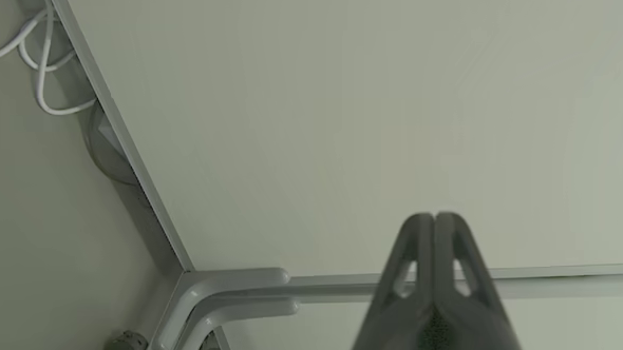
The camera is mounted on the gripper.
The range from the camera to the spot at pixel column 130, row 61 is 77 centimetres.
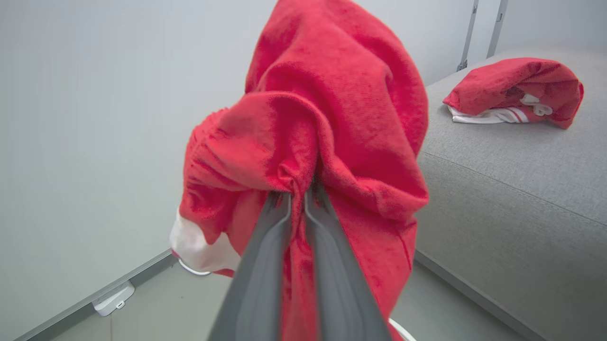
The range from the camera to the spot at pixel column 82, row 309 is 60 centimetres.
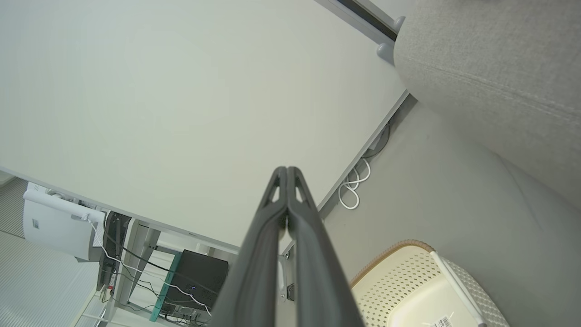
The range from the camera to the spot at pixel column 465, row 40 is 23 centimetres.
